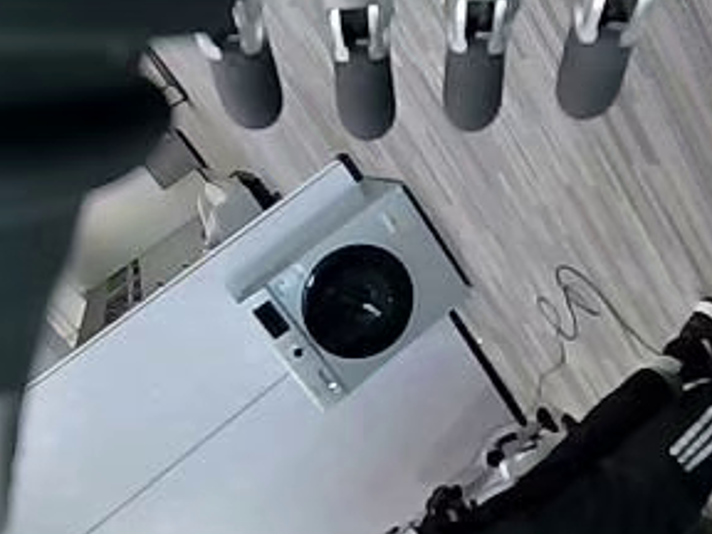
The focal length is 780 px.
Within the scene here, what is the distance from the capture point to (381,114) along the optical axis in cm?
19.1

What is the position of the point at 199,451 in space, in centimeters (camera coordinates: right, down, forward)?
(-38.4, 45.1, 194.2)

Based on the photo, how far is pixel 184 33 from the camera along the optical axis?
0.062 meters

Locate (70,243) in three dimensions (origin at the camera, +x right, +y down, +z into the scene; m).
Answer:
(-0.025, -0.002, 0.068)

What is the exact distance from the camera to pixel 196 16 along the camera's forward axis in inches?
2.41

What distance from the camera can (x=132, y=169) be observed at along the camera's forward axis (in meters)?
0.064

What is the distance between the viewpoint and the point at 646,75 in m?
1.000

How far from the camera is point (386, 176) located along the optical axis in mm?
2048

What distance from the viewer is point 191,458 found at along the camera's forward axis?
1.939 m

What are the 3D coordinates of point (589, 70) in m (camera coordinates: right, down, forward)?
(0.053, -0.044, 0.172)

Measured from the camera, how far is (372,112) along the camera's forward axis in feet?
0.615

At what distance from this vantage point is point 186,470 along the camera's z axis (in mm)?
1936

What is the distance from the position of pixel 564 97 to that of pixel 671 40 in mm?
851

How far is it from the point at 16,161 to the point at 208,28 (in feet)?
0.061
